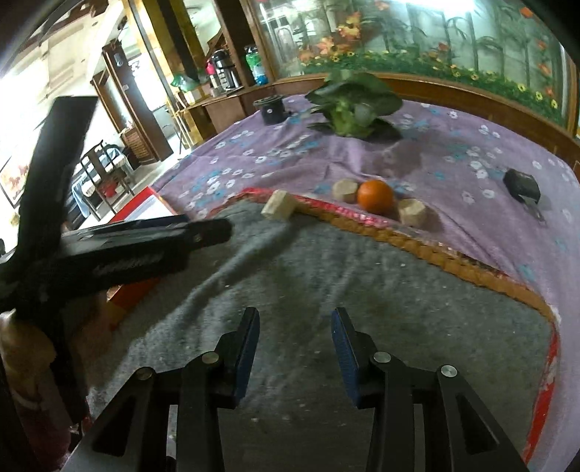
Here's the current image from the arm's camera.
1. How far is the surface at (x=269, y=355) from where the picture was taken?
145 mm
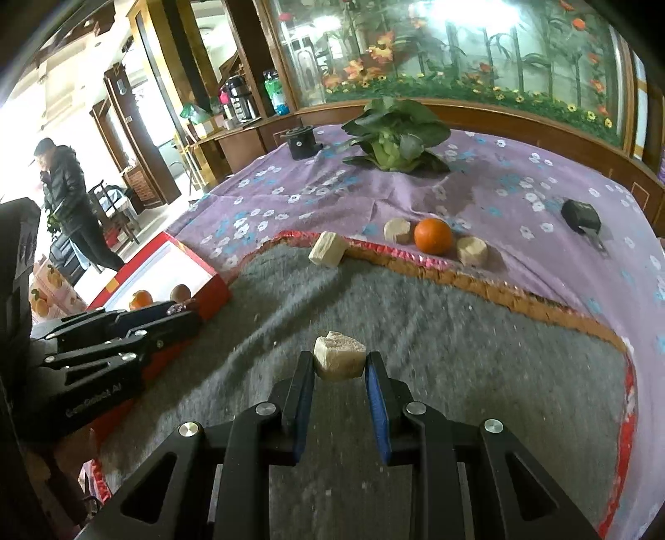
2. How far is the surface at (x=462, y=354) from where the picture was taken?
154 mm
